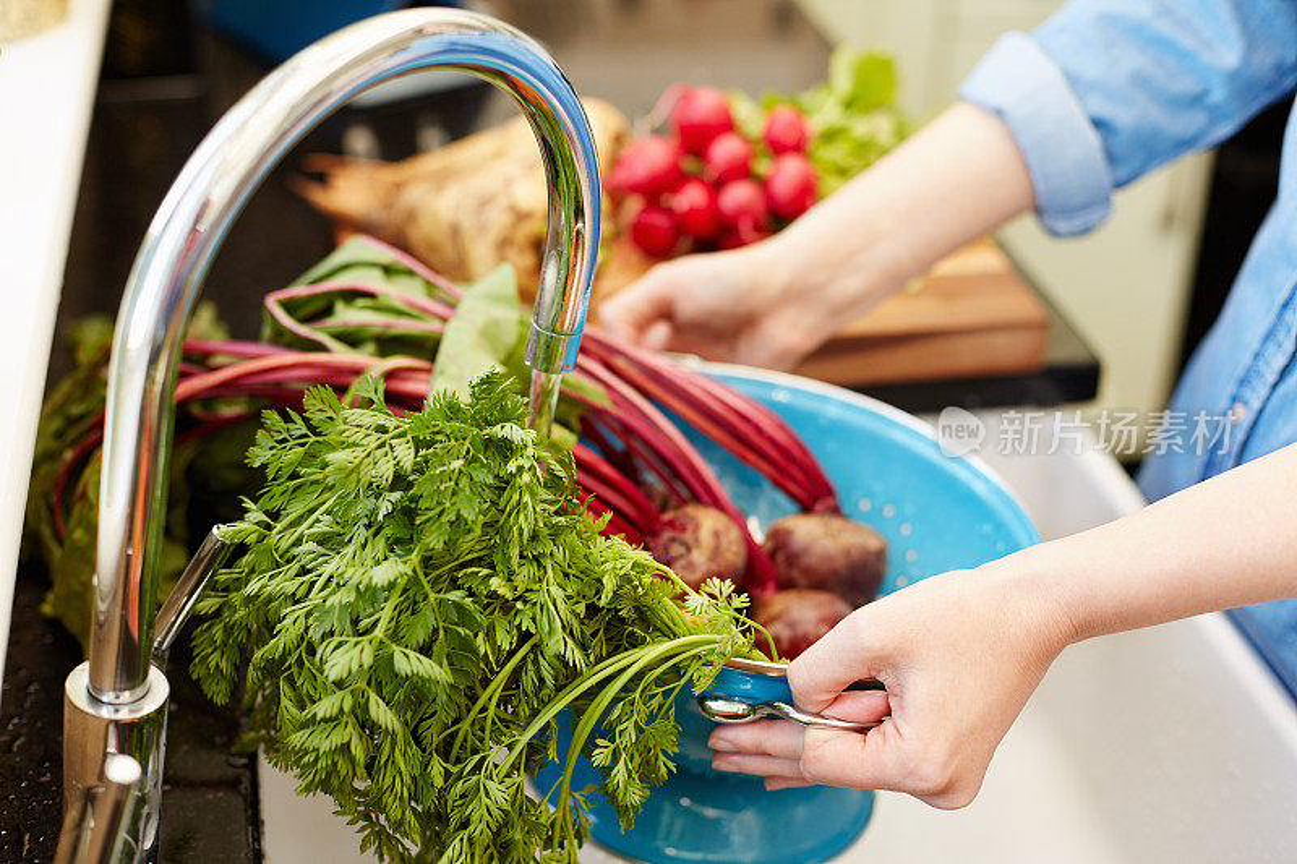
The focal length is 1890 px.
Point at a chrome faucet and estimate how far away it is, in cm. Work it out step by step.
Pixel: (158, 339)
Opposite edges: (60, 858), (462, 15)
Apparent span = √((462 - 60)² + (858 - 15)²) = 934 px
Real span ≈ 31.0 cm
Distance from the camera = focal length · real span / apparent span = 1890 · 31.0 / 934 = 62.7 cm
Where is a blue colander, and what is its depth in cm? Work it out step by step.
Pixel: (916, 545)
Opposite edges: (693, 856), (911, 419)
Apparent span = √((911 - 693)² + (856 - 419)²) = 488 px
Real span ≈ 23.7 cm
Distance from the camera = focal length · real span / apparent span = 1890 · 23.7 / 488 = 91.8 cm
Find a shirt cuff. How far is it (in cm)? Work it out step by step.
Pixel: (1046, 132)
Opposite edges: (997, 42), (1095, 226)
Apparent span = √((1095 - 997)² + (226 - 42)²) = 208 px
Real span ≈ 11.0 cm
Distance from the camera = focal length · real span / apparent span = 1890 · 11.0 / 208 = 100.0 cm
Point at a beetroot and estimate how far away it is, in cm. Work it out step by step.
Pixel: (827, 555)
Opposite edges: (766, 537), (886, 569)
Apparent span = √((886 - 766)² + (569 - 537)²) = 124 px
Real span ≈ 6.0 cm
Distance from the camera = focal length · real span / apparent span = 1890 · 6.0 / 124 = 91.5 cm
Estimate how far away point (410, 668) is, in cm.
68.8
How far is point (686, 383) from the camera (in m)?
0.946
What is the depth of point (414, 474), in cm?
70.7
